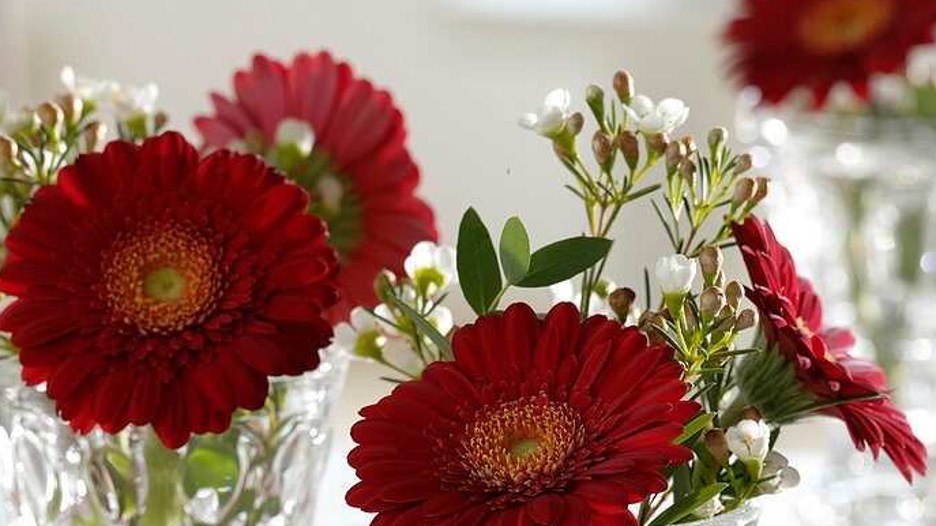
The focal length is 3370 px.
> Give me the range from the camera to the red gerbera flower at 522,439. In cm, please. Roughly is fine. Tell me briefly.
About 82 cm.
